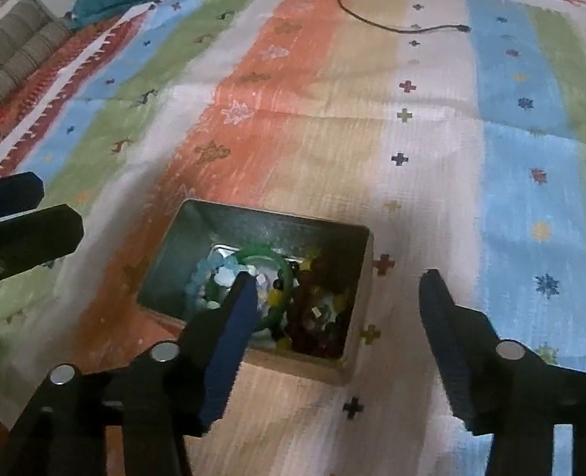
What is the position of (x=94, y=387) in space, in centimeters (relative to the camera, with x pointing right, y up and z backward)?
(-4.8, -3.7, -7.4)

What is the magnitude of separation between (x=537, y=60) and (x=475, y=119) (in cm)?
20.3

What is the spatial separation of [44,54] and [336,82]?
0.69 m

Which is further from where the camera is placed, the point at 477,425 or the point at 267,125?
the point at 267,125

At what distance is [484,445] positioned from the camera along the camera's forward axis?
0.20 meters

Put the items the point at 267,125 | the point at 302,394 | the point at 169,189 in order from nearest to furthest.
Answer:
1. the point at 302,394
2. the point at 169,189
3. the point at 267,125

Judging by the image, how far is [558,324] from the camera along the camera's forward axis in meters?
0.23

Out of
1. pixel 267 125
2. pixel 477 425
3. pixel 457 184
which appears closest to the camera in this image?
pixel 477 425

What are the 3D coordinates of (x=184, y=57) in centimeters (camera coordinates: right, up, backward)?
(-17.2, 26.5, -49.5)

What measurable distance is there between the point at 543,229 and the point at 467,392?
27.0 centimetres

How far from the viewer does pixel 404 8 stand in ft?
1.60

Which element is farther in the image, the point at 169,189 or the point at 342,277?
the point at 169,189

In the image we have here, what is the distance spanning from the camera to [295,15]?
0.51 meters

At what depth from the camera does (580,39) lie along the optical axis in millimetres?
407

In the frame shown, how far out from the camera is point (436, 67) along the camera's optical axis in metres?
0.40

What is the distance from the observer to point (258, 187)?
1.131ft

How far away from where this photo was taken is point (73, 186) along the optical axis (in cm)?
38.8

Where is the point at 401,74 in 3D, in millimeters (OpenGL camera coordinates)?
(128, 195, -398)

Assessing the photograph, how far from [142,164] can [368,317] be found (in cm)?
28.8

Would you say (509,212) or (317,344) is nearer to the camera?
(317,344)

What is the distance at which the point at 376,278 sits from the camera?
0.918 feet

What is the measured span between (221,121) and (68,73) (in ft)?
1.38

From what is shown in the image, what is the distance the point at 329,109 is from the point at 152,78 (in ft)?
0.92
